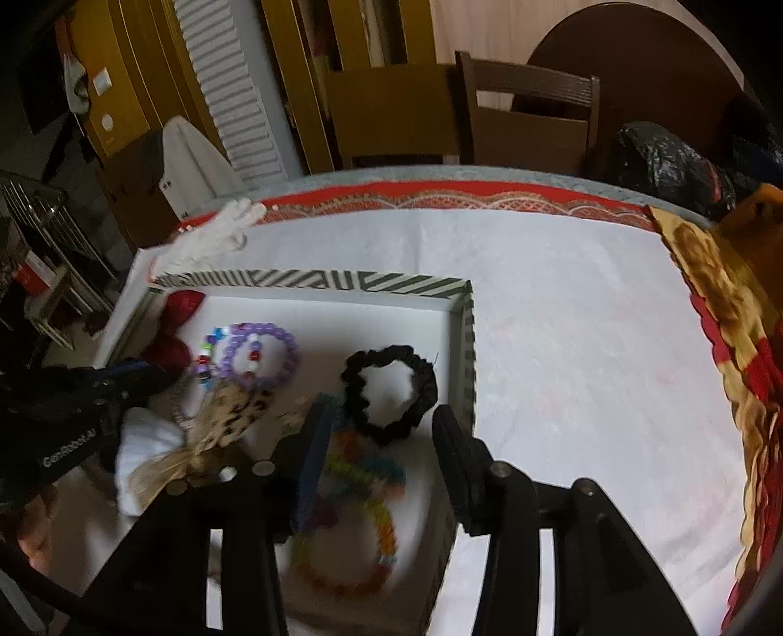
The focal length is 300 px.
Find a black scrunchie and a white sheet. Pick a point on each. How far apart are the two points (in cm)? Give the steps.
Black scrunchie: at (425, 387), depth ≈ 19.1 cm
White sheet: at (599, 378), depth ≈ 17.9 cm
Difference across the image ≈ 13.6 cm
Depth difference = 19.1 - 17.9 = 1.2 cm
Total distance = sqrt(difference across the image^2 + depth difference^2) = sqrt(13.6^2 + 1.2^2) = 13.7 cm
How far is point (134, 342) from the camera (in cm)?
24.4
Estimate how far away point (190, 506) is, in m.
0.058
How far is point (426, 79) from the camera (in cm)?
53.1
